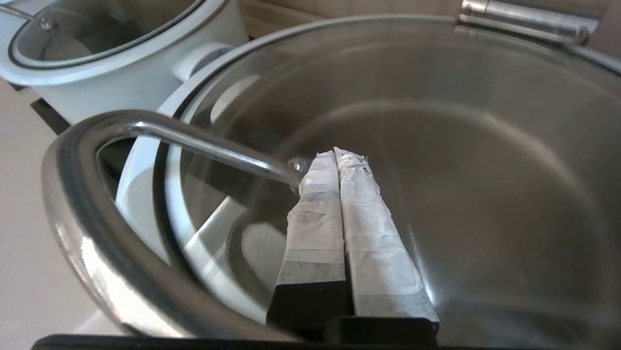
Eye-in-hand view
Tell me if point x=44, y=50 is farther away than point x=572, y=50.
Answer: yes
i need the depth for point x=25, y=96
Use inches. Use a full sentence.
Answer: In camera coordinates, point x=25, y=96 has a depth of 23.3 inches.
Range to point x=72, y=17 in inches? Use a full sentence.
Answer: The picture puts point x=72, y=17 at a depth of 19.6 inches.
Which is the far one, point x=76, y=313 or point x=30, y=178? Use a full sentence.
Answer: Between point x=76, y=313 and point x=30, y=178, the greater distance from the camera belongs to point x=30, y=178.
I need to know if point x=88, y=82 is closer than 5.6 inches to the camera.
Answer: no
How far would I have to move to get from point x=572, y=50 to point x=30, y=178 in a straight line in inches? Use a full sentence.
Answer: From point x=572, y=50 to point x=30, y=178 it is 26.0 inches.
If you stretched a string from point x=76, y=313 straight to point x=72, y=17, how long would it be in inches? Use a full sentence.
Answer: Point x=72, y=17 lies at a distance from point x=76, y=313 of about 18.4 inches.
